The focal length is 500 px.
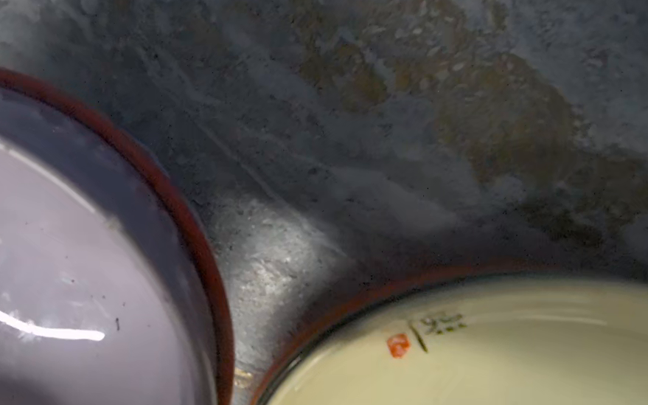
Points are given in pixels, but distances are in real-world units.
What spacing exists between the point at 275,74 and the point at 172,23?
33 millimetres

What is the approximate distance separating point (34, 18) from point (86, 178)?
0.09 metres

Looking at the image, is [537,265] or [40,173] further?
[537,265]

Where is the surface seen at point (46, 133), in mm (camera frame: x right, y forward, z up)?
(-46, 74, 11)

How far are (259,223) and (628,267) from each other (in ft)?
0.33

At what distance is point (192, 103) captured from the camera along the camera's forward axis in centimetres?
14.5

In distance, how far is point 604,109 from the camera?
0.15 m

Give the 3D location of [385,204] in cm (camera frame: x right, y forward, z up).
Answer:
(1.6, 15.6, -0.1)

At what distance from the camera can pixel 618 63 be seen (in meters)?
0.15

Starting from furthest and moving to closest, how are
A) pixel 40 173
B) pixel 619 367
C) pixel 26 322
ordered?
1. pixel 619 367
2. pixel 26 322
3. pixel 40 173

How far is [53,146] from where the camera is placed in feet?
0.24

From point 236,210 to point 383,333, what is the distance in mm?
54

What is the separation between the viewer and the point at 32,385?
4.99 inches

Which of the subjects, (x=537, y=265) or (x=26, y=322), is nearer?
(x=26, y=322)

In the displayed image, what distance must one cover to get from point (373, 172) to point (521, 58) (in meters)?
0.04

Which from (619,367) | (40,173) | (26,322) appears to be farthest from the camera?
(619,367)

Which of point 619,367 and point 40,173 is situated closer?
point 40,173

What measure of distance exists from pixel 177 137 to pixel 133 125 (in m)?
0.01

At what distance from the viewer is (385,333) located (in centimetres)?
13.8

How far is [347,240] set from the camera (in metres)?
0.16

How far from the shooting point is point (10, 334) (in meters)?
0.13

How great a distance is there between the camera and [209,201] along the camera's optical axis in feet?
0.50

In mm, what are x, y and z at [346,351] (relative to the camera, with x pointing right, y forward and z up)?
(4, 137, -37)
